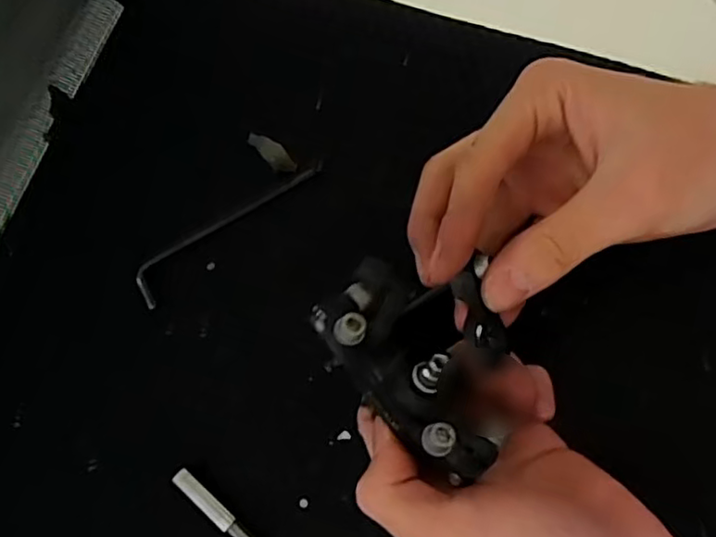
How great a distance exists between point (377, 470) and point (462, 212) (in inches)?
3.74

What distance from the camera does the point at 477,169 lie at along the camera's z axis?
0.715 ft

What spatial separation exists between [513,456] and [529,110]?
13.5 centimetres

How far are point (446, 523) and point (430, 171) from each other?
0.130 m

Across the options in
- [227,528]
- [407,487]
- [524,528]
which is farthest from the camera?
[227,528]

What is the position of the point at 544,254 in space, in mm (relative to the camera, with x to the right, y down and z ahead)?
(62, -5, 211)

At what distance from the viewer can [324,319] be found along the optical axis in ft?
0.788

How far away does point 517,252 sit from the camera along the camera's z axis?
0.705ft

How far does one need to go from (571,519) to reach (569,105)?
0.458 feet

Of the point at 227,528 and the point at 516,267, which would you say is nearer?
the point at 516,267

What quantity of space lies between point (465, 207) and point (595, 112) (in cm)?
5.7

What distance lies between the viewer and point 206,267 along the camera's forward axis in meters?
0.324

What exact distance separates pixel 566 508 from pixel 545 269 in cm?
7.9

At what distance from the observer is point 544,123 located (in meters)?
0.225

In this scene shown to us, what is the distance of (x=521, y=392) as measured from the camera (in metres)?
0.259

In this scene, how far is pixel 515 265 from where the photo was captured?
0.215 meters

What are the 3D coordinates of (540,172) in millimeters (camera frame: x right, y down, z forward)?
(72, -38, 250)

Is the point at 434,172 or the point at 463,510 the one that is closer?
the point at 463,510

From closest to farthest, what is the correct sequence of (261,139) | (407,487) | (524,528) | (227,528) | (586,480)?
(524,528)
(407,487)
(586,480)
(227,528)
(261,139)

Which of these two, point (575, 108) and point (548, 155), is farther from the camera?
point (548, 155)

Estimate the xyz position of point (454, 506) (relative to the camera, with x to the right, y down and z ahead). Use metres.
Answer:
(0.031, 0.077, 0.204)

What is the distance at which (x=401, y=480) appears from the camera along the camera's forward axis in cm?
22.0

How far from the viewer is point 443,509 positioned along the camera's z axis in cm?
20.3
